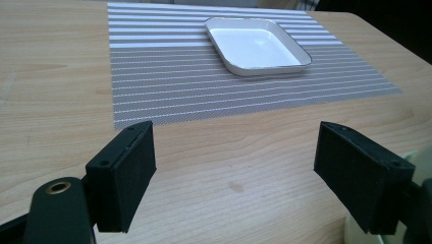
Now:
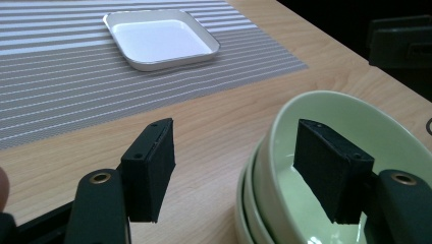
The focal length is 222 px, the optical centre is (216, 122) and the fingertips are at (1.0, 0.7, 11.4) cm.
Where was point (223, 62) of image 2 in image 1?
[312, 76]
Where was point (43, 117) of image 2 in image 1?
[152, 106]
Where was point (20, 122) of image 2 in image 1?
[133, 108]
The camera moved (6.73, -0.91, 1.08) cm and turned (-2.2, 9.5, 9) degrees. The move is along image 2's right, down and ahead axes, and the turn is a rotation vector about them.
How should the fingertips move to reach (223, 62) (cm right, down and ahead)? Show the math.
In image 1: (312, 76)
Lens distortion: small
Corrected for the turn = (312, 76) rotated by (2.2, -9.5, -9) degrees = (263, 59)
Disparity in x = 263 - 223 = 40 px
Pixels from centre = 263 - 216 = 47 px
Depth = (focal length * move right - pixels from centre * move ahead) / disparity = (222 * 6.73 - 47 * 1.08) / 40 = (1494.06 - 50.76) / 40 = 1443.3 / 40 = 36.1 cm
Right of the camera = (x - centre x) * depth / focal length = (223 - 216) * 36.1 / 222 = 1.1 cm
Down from the camera = (y - centre y) * depth / focal length = (62 - 122) * 36.1 / 222 = -9.8 cm
Offset = (right, down, depth) - fingertips = (1.1, -9.8, 36.1) - (1.0, 0.7, 11.4) = (0.1, -10.5, 24.7) cm
Is that point where the fingertips would close? no
